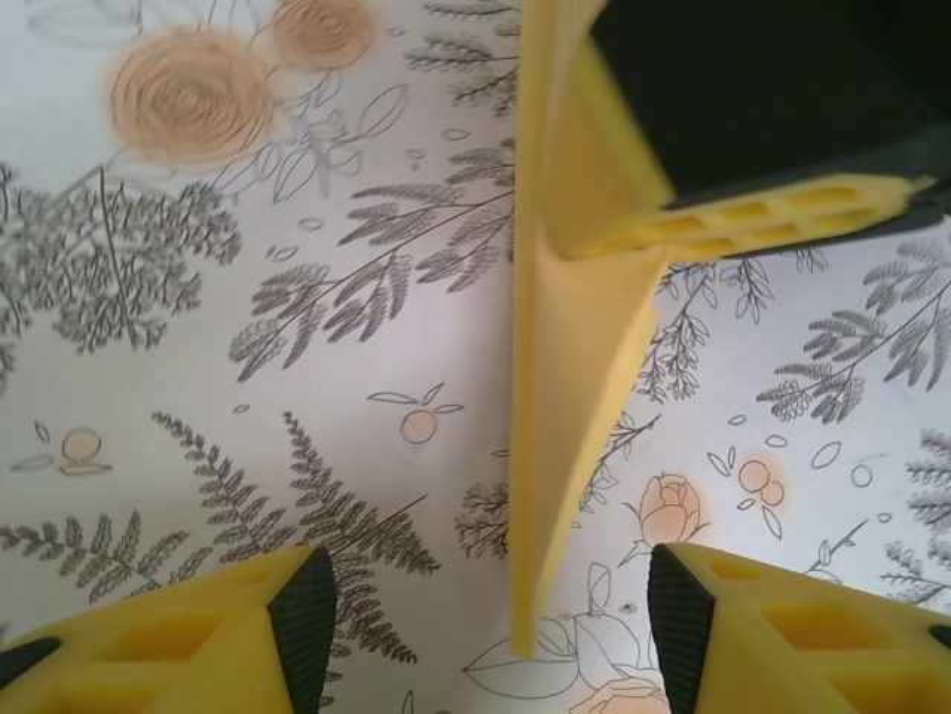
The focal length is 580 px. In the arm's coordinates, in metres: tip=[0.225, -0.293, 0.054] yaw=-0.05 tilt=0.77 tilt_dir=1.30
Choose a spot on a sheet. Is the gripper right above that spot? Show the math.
Sheet: pixel (256, 192)
Spot straight below the gripper: (453, 560)
Error right in the image ≈ -0.051 m
Error up in the image ≈ 0.089 m
Image right, in the arm's axes = (cos(yaw), sin(yaw)) = (cos(-0.05), sin(-0.05)) = (0.999, -0.050)
Image up, in the arm's axes = (-sin(yaw), cos(yaw)) = (0.050, 0.999)
Move = error right · image right + error up · image up = -0.051 · (0.999, -0.050) + 0.089 · (0.050, 0.999) = (-0.046, 0.091) m
New position = tip + move = (0.225, -0.293) + (-0.046, 0.091) = (0.179, -0.202) m
Distance to move = √((-0.046)² + 0.091²) = 0.102 m
Lined up (within 0.02 m)? 0.102 ≥ 0.02, so no
